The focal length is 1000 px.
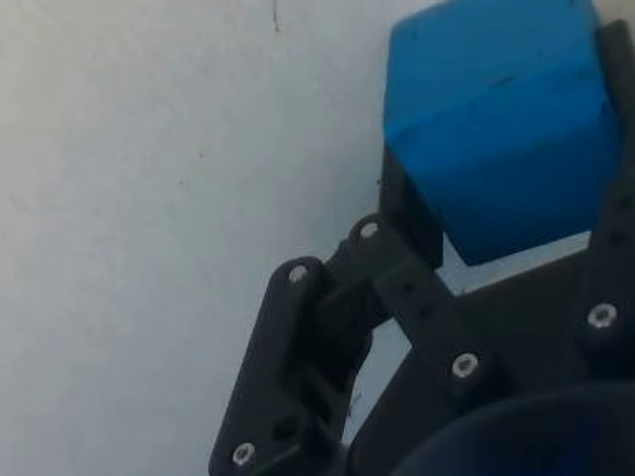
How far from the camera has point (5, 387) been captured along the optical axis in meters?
0.405

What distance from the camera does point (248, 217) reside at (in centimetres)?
32.2

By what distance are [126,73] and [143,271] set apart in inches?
3.24

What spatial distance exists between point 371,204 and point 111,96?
0.083 metres

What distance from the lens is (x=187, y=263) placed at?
0.341 meters

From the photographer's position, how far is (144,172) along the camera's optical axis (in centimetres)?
31.5

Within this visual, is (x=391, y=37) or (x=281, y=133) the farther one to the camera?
(x=281, y=133)

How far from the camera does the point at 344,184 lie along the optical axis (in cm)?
30.8

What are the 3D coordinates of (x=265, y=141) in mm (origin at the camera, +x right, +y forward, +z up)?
(-15, 300, 29)

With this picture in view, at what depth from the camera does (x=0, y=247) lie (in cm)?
34.7

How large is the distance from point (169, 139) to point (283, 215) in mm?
43

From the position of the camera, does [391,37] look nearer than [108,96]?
Yes

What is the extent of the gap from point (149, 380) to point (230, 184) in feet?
0.363

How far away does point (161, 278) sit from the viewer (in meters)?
0.348

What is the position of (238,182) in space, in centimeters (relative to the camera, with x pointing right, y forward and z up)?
(-2.4, 31.3, 1.7)

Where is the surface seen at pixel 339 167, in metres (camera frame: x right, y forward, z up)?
(0.007, 0.303, 0.021)

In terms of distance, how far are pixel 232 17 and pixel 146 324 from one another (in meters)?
0.137

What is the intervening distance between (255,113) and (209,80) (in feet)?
0.053

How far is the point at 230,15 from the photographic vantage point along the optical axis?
0.271 m

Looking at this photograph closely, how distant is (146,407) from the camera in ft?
1.319
